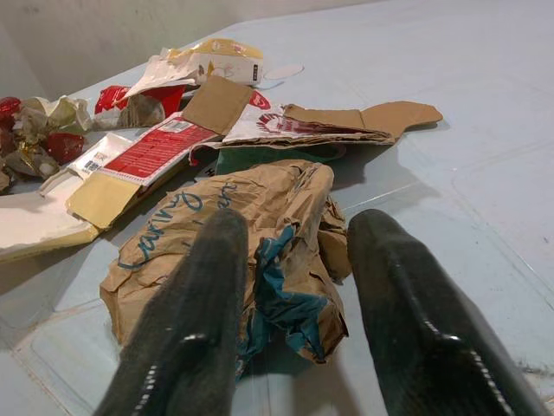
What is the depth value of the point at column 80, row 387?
Depth: 14 centimetres.

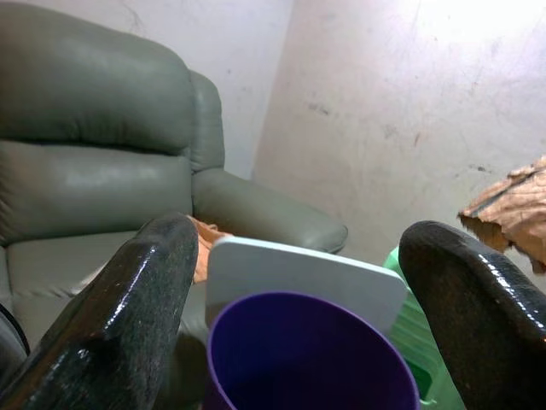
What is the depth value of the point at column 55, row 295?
Depth: 71 centimetres.

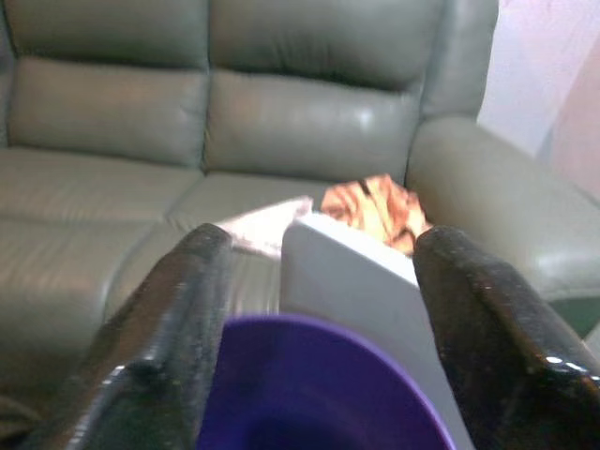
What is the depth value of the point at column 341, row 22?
Depth: 86 centimetres.

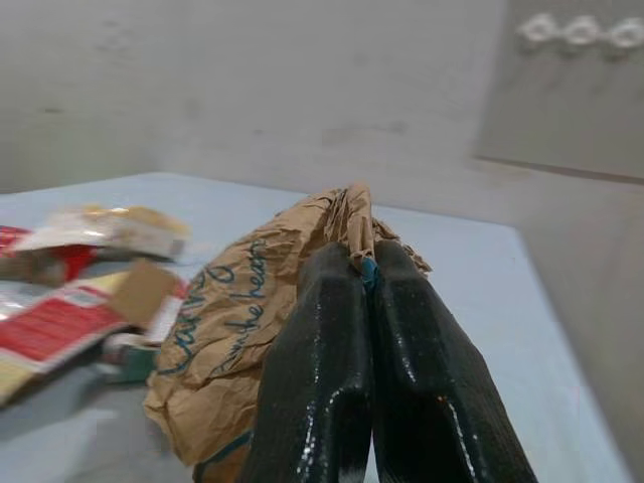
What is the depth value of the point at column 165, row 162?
Depth: 96 centimetres.

